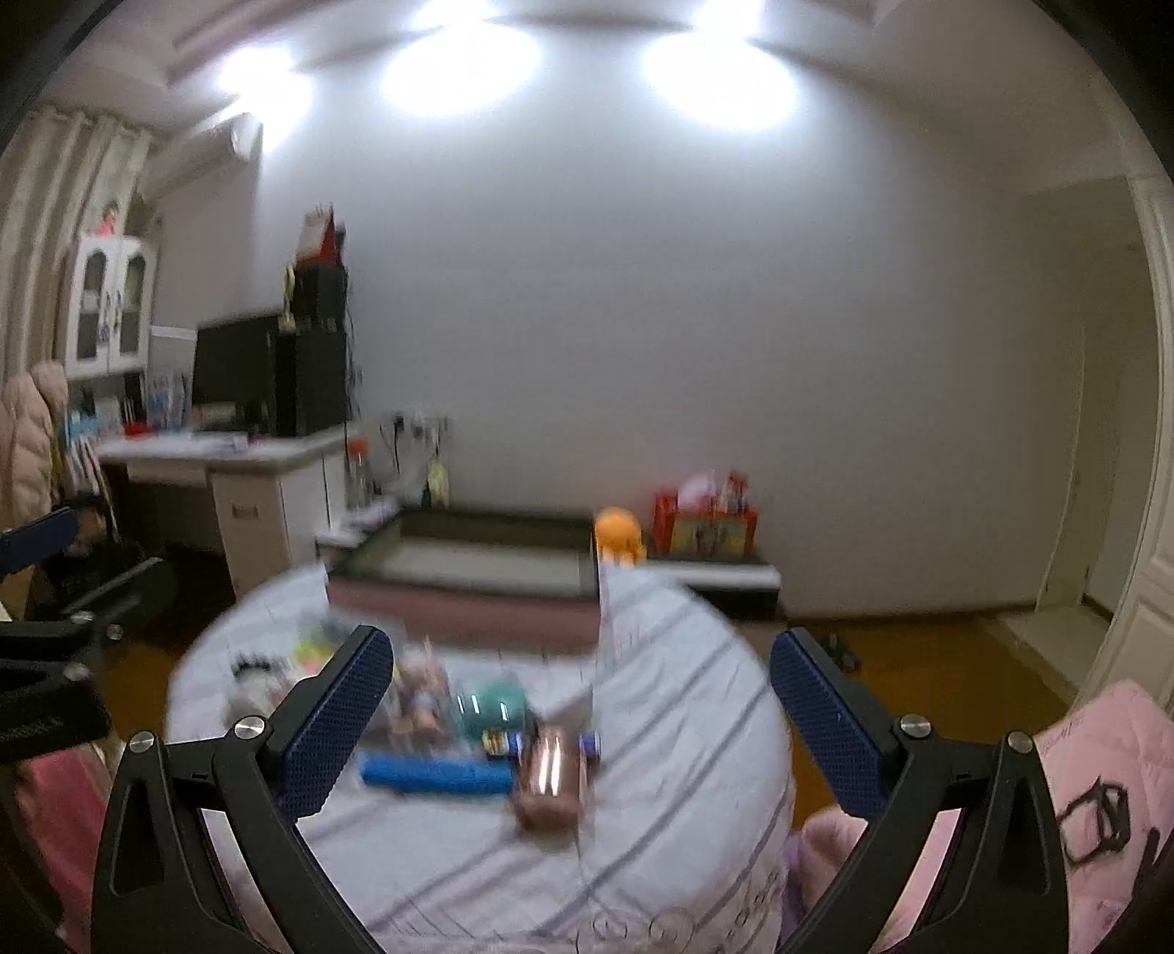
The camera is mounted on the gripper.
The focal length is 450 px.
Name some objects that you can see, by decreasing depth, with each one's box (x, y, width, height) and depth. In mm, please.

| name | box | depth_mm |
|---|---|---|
| red gift box | [652, 489, 107, 71] | 1426 |
| orange plush toy | [594, 508, 52, 58] | 1345 |
| black computer monitor | [192, 310, 90, 120] | 1321 |
| black computer tower | [269, 327, 80, 110] | 1218 |
| white desk | [98, 428, 247, 169] | 1070 |
| pink storage box | [328, 509, 272, 143] | 544 |
| teal round container | [454, 680, 74, 65] | 307 |
| doll | [392, 644, 59, 102] | 304 |
| blue cylinder | [360, 756, 154, 41] | 238 |

